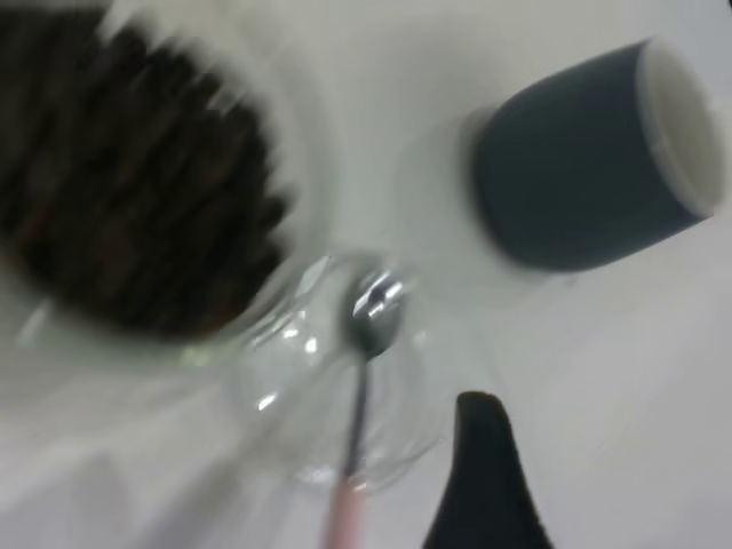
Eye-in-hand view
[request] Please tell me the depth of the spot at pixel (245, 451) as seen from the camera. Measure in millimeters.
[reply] 229 millimeters
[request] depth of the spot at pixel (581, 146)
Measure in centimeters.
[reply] 28.6 centimeters
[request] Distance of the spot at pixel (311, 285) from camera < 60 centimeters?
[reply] yes
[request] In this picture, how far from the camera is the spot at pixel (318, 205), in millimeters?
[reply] 274 millimeters
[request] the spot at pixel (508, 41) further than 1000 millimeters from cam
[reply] no
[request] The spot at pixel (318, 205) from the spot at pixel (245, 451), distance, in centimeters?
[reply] 9.9 centimeters
